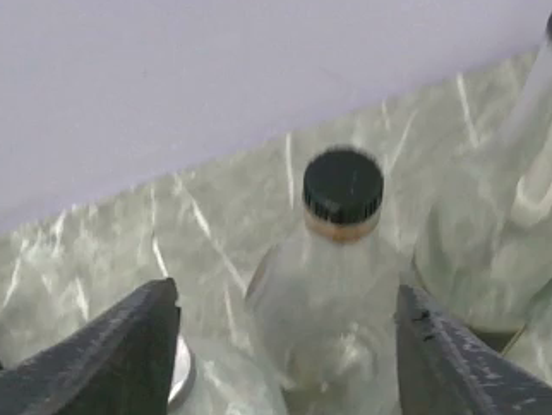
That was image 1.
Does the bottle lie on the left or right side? right
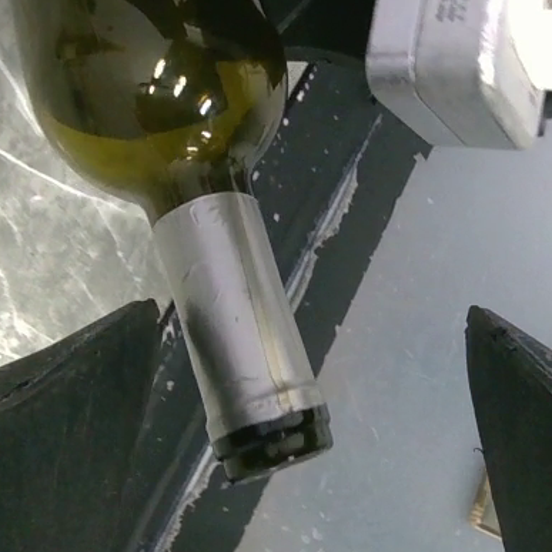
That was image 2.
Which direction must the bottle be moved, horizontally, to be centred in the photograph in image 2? right
